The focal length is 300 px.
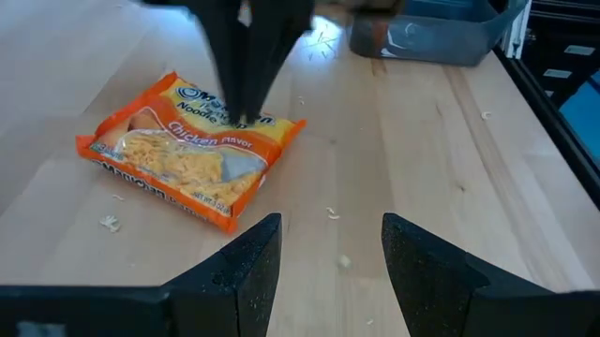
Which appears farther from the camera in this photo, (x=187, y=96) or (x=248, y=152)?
(x=187, y=96)

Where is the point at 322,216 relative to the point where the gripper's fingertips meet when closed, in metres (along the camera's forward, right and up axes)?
(0.130, 0.005, -0.016)

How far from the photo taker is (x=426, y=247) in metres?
0.077

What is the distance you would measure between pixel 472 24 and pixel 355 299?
35.6cm

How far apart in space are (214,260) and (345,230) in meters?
0.175

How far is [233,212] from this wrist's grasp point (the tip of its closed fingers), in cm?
11.9

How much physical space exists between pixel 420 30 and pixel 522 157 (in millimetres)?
190

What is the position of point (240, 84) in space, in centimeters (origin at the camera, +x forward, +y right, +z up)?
(20.1, -4.1, 5.8)

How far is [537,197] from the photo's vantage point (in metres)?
0.274

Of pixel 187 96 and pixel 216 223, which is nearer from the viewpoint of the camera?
pixel 216 223

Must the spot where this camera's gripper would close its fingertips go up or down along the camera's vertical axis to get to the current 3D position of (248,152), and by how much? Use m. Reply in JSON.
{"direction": "up", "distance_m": 0.034}

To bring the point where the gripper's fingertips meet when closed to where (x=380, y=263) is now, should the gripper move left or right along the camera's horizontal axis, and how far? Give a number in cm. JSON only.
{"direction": "right", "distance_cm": 4.6}

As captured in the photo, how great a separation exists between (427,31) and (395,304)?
325 millimetres

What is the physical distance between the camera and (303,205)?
0.245 meters

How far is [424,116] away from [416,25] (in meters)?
0.123

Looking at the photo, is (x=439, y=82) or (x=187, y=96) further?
(x=439, y=82)

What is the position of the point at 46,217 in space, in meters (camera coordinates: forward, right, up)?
(0.216, -0.184, -0.033)

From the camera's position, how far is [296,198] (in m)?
0.248

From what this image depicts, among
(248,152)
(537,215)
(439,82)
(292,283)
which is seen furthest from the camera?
(439,82)

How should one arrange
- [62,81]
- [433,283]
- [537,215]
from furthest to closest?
[62,81]
[537,215]
[433,283]

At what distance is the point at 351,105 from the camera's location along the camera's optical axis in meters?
0.330

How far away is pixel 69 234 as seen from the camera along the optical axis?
210 millimetres

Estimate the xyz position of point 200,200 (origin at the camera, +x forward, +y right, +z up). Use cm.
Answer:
(21.2, -7.2, -2.0)

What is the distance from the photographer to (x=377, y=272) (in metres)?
0.216

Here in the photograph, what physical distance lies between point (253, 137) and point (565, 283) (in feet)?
0.859

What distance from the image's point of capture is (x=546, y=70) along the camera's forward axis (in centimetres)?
54.4

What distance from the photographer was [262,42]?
0.184 meters
